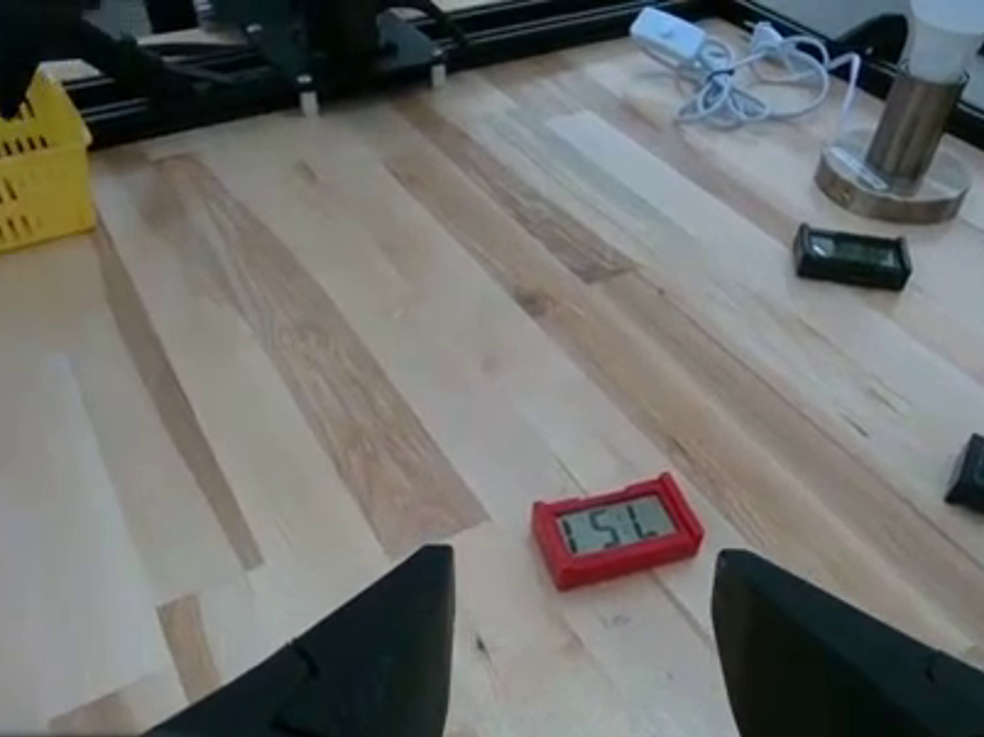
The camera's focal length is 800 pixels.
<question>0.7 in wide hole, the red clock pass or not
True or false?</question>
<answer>False</answer>
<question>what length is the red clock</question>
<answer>2.4 in</answer>
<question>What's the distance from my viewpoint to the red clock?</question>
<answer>12.5 in</answer>
